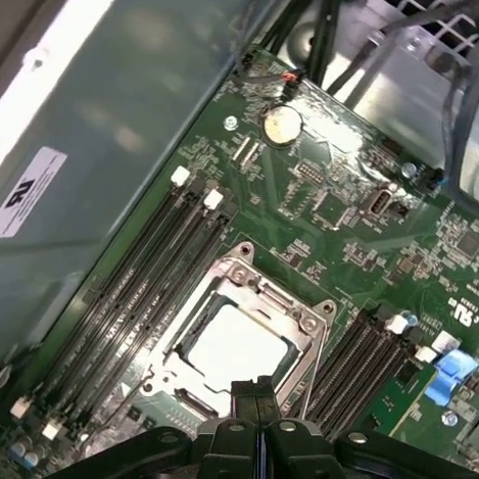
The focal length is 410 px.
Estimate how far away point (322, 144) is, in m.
0.221
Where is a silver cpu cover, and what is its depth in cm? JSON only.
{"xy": [239, 328], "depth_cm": 21.6}
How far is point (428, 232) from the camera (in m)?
0.223
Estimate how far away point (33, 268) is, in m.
0.153
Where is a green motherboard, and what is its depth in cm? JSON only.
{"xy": [348, 223], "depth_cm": 22.2}
